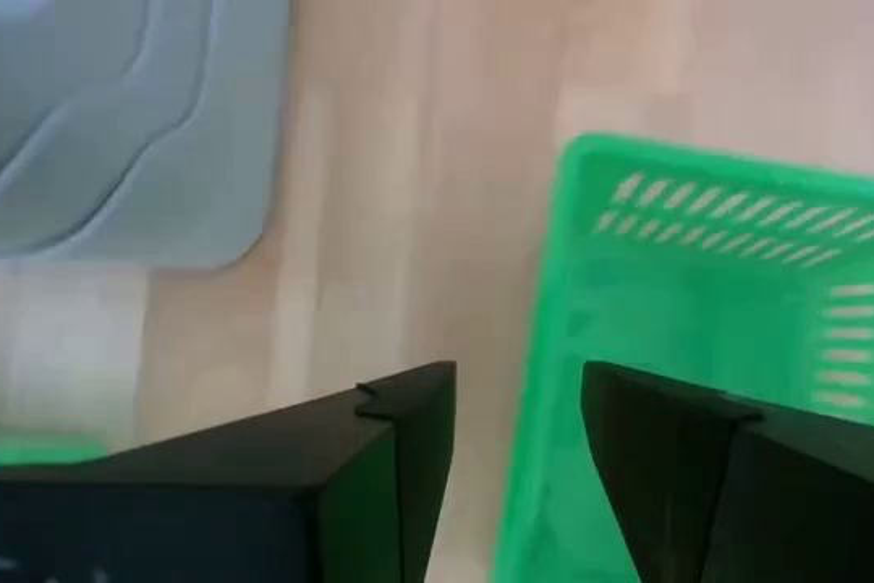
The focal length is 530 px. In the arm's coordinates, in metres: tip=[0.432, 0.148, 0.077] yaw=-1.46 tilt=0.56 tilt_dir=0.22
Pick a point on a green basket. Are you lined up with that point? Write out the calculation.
Green basket: pixel (766, 280)
Going straight down, the gripper lands at: (519, 395)
Error right in the picture ≈ 0.084 m
Error up in the picture ≈ 0.037 m
Picture right, in the arm's axes = (cos(yaw), sin(yaw)) = (cos(-1.46), sin(-1.46)) = (0.111, -0.994)
Picture up, in the arm's axes = (-sin(yaw), cos(yaw)) = (0.994, 0.111)
Move = error right · picture right + error up · picture up = 0.084 · (0.111, -0.994) + 0.037 · (0.994, 0.111) = (0.046, -0.079) m
Goal = tip + move = (0.432, 0.148) + (0.046, -0.079) = (0.478, 0.069) m
Length of the move = √(0.046² + (-0.079)²) = 0.091 m
Lined up (within 0.02 m)? 0.091 ≥ 0.02, so no
